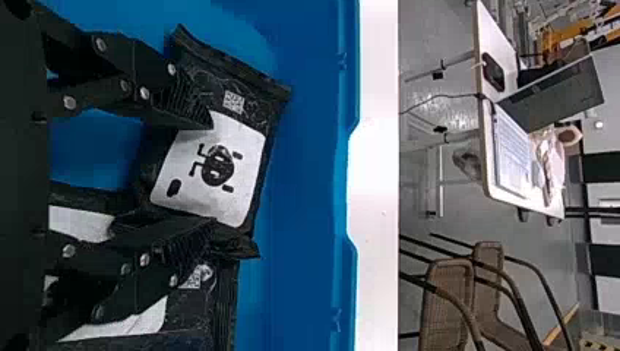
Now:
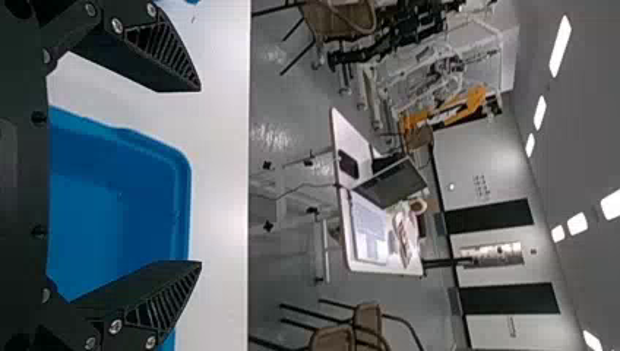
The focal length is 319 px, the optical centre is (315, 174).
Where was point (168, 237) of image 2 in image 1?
[335, 87]
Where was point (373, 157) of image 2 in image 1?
[520, 69]
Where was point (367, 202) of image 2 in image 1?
[512, 121]
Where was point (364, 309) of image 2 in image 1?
[485, 247]
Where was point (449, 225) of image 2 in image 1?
[585, 172]
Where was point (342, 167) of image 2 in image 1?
[487, 75]
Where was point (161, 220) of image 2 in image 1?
[323, 66]
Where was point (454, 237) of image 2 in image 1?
[591, 186]
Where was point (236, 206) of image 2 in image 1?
[385, 90]
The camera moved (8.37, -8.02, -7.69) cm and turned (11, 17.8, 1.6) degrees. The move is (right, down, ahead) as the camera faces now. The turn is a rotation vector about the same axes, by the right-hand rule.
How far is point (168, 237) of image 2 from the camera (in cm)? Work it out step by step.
Match in image 1: (335, 87)
Lens distortion: small
Corrected for the turn = (335, 87) rotated by (-11, -17.8, -1.6) degrees = (233, 150)
Disparity in y = 150 − 237 = -87 px
Pixels from centre = 150 − 174 = -24 px
Depth = (focal length × move down − pixels from centre × move ahead) ÷ disparity = (319 × (-8.02) − (-24) × (-7.69)) ÷ (-87) = (-2558.38 − 184.56) ÷ (-87) = -2742.94 ÷ (-87) = 31.5 cm
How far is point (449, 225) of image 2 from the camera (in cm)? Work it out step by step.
Match in image 1: (585, 172)
Lens distortion: small
Corrected for the turn = (585, 172) rotated by (-11, -17.8, -1.6) degrees = (450, 224)
Disparity in x = 450 − 449 = 1 px, too small to triangulate
Estimated depth ≈ 910.8 cm
